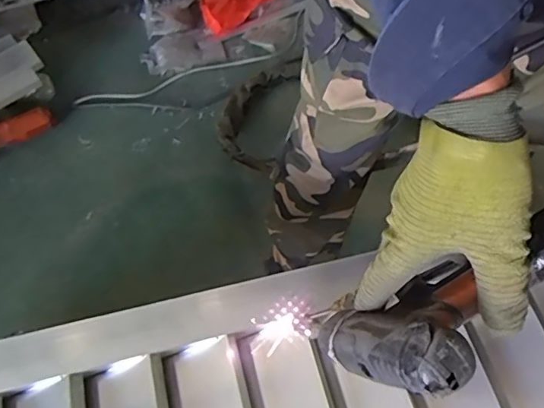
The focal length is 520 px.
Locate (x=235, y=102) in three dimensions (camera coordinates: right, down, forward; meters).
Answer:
(-0.084, -0.239, 1.239)

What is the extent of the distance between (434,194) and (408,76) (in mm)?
75

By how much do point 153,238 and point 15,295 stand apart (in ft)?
0.936

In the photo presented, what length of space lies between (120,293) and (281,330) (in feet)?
1.971

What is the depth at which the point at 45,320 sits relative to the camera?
99.4 cm

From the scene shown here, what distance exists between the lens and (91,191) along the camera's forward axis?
3.823 feet

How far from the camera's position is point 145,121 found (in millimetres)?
1254

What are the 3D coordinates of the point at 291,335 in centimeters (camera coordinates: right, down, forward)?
(1.9, 12.9, 50.6)

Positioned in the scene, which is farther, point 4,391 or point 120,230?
point 120,230

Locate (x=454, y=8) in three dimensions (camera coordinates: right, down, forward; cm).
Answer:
(10.3, -10.9, 29.5)

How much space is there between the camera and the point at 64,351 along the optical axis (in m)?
0.500

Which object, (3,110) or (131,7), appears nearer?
(3,110)

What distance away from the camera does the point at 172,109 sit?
50.07 inches

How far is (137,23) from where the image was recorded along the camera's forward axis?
1.429 metres

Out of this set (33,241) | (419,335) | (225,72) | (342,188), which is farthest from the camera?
(225,72)

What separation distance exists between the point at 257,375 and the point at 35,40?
1.202 m

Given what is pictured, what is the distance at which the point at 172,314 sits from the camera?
1.712 ft

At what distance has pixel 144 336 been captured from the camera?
0.511 metres

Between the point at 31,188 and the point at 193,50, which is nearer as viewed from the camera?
the point at 31,188

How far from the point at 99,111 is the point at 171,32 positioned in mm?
286

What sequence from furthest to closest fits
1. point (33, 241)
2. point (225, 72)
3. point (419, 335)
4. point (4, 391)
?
point (225, 72)
point (33, 241)
point (4, 391)
point (419, 335)

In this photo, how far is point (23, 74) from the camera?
46.09 inches

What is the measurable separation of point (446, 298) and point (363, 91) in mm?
297
